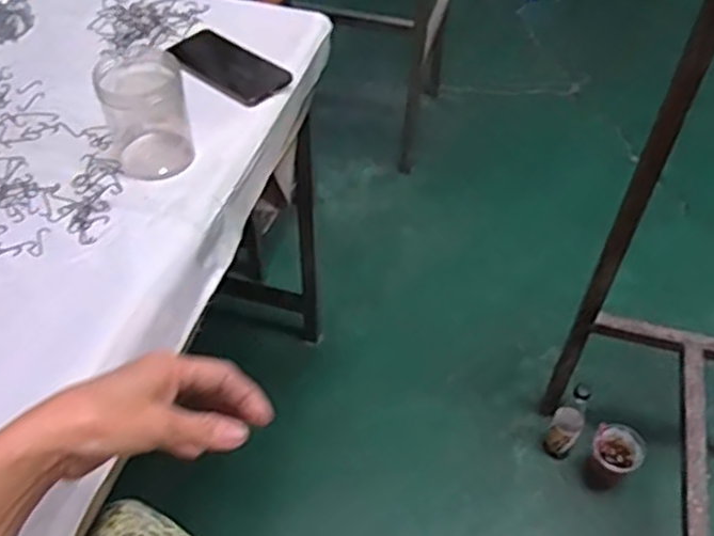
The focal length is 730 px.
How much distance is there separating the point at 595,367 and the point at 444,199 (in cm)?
60.4

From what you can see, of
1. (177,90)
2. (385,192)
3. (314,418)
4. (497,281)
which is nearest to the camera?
(177,90)

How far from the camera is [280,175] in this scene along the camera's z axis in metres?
1.021

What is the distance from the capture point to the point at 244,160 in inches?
34.48

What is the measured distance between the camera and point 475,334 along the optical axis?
169.0 cm

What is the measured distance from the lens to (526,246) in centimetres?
180.3

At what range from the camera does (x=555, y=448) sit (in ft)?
4.731

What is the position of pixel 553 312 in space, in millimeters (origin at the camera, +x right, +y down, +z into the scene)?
(463, 104, 1698)

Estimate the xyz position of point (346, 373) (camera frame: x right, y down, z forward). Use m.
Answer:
(-0.023, 0.233, 1.612)

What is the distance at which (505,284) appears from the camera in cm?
175.5

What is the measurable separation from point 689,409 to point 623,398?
1.378ft

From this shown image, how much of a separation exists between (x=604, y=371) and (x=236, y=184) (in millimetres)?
1095

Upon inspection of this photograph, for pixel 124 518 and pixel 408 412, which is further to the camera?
pixel 408 412

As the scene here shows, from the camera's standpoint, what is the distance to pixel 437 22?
81.22 inches

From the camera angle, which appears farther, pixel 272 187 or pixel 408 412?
pixel 408 412

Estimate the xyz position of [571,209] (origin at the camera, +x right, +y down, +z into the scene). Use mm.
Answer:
(550, -149, 1847)

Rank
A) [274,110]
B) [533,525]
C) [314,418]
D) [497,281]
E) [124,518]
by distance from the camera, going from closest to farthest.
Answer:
[124,518], [274,110], [533,525], [314,418], [497,281]

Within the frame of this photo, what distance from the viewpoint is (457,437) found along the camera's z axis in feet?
5.033

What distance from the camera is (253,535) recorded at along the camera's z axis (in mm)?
1391

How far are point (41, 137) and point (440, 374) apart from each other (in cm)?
101.8

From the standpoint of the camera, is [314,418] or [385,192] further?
[385,192]

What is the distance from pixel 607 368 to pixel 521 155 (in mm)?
665

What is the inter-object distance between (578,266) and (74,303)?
130.6 centimetres
